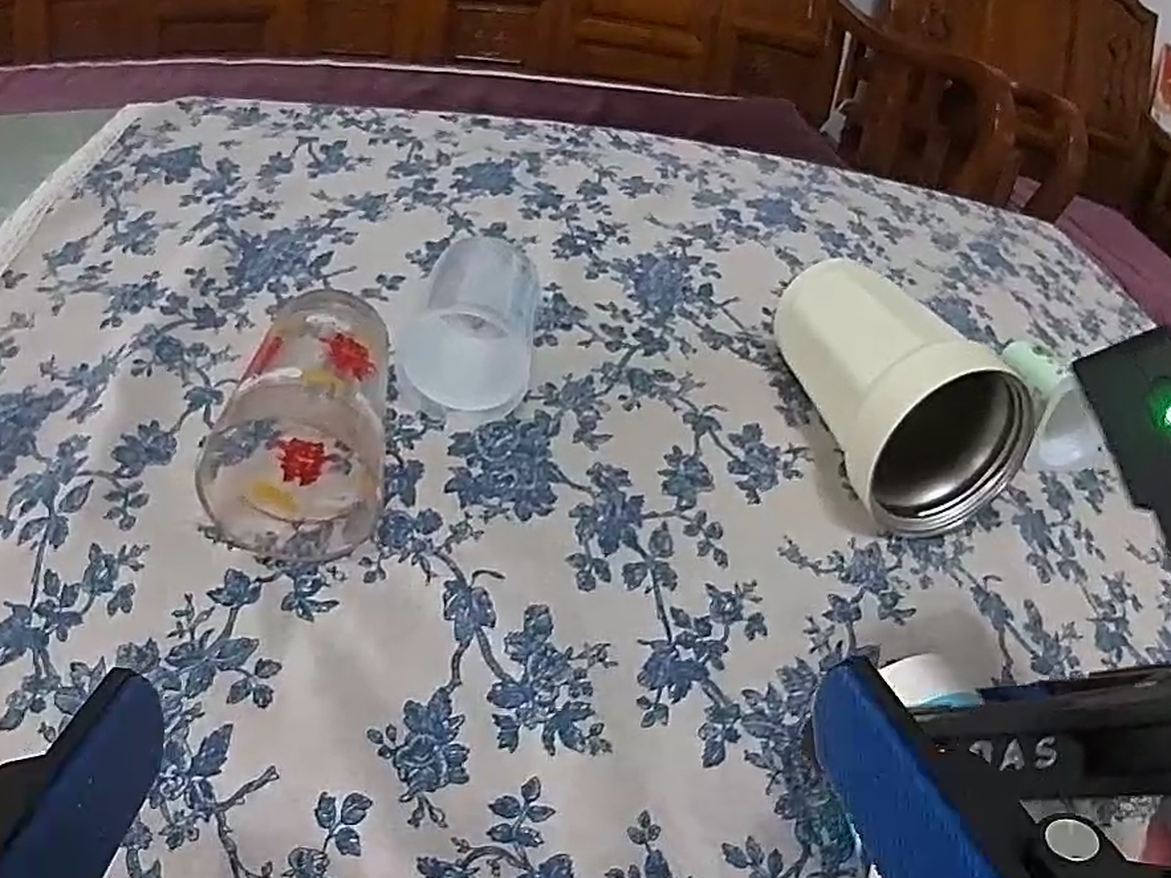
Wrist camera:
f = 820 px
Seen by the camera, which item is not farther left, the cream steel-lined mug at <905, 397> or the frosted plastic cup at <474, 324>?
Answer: The cream steel-lined mug
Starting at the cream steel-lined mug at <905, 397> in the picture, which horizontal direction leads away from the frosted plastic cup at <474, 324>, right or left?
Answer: Right
